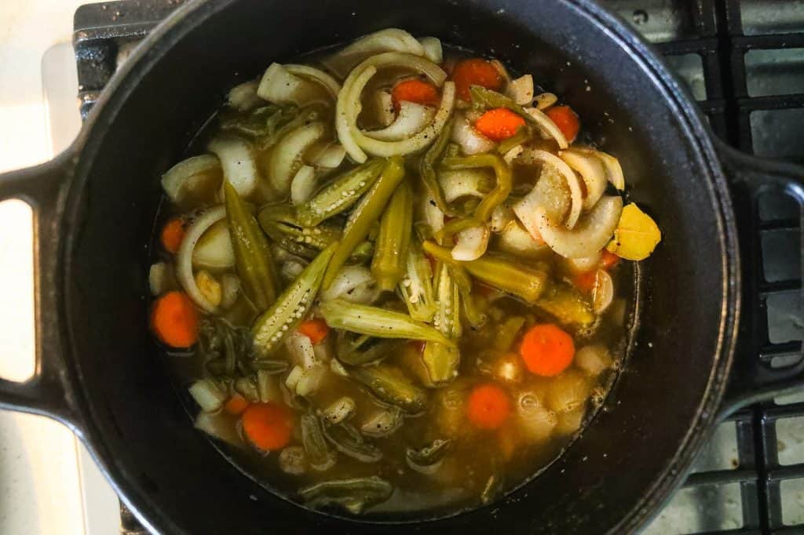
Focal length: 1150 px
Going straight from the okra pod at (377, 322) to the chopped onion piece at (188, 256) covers 9.4 centimetres.
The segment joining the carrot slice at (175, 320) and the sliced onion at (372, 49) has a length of 16.0 centimetres.
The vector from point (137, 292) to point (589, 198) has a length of 22.0 centimetres.
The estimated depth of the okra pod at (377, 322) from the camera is 53.8 centimetres.
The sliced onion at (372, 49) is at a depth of 55.1 centimetres.
